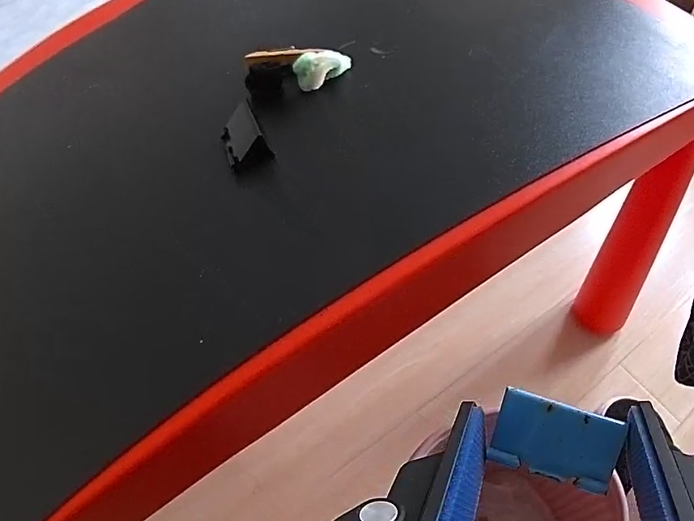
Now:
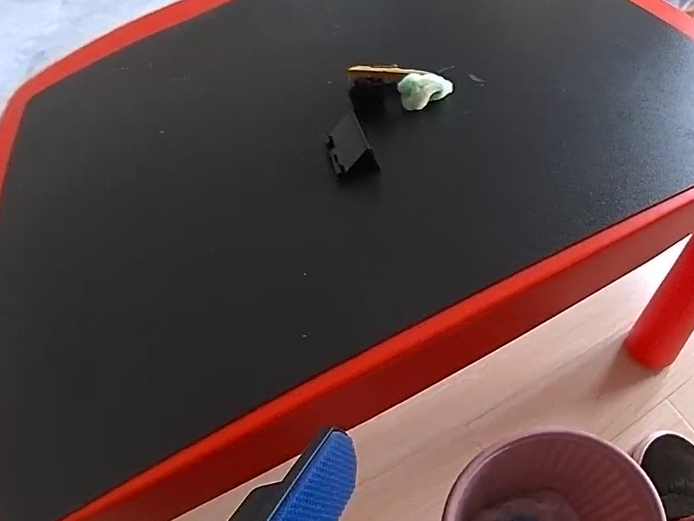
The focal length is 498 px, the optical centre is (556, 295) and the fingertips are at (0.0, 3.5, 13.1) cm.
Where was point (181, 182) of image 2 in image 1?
[85, 196]
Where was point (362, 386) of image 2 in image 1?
[278, 377]
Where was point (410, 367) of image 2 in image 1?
[325, 354]
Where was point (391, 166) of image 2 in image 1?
[286, 151]
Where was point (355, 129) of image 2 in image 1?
[248, 117]
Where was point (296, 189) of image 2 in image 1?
[194, 188]
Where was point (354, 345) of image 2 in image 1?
[261, 339]
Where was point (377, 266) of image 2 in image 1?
[277, 256]
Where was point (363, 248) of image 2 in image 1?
[261, 240]
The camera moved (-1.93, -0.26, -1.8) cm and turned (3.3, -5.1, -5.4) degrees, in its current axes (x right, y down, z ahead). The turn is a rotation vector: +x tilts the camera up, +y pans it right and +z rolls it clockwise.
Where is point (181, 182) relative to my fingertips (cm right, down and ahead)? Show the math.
In image 1: (85, 196)
Lens distortion: too large to triangulate
Estimated depth ≈ 22.4 cm
Right of the camera ≈ -21.9 cm
Down from the camera ≈ -6.6 cm
From the fingertips = (right, down, depth) − fingertips = (-21.9, -6.6, 22.4) − (0.0, 3.5, 13.1) = (-21.9, -10.1, 9.3) cm
Between the fingers? no
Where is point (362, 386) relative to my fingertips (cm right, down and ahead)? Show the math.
In image 1: (278, 377)
Lens distortion: too large to triangulate
Estimated depth ≈ 19.8 cm
Right of the camera ≈ -8.3 cm
Down from the camera ≈ 3.8 cm
From the fingertips = (right, down, depth) − fingertips = (-8.3, 3.8, 19.8) − (0.0, 3.5, 13.1) = (-8.3, 0.3, 6.7) cm
Between the fingers? no
